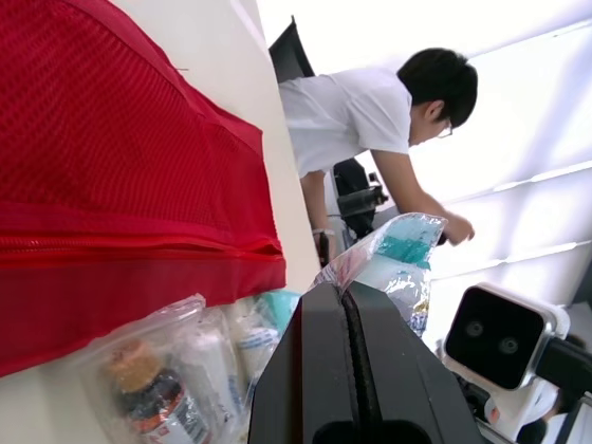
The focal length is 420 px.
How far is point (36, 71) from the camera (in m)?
0.152
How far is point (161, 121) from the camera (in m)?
0.237
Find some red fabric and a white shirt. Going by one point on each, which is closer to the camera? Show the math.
Red fabric: at (90, 145), depth ≈ 17.3 cm
White shirt: at (348, 113), depth ≈ 100.3 cm
Depths: 17.3 < 100.3
Closer: red fabric
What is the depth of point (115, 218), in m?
0.176
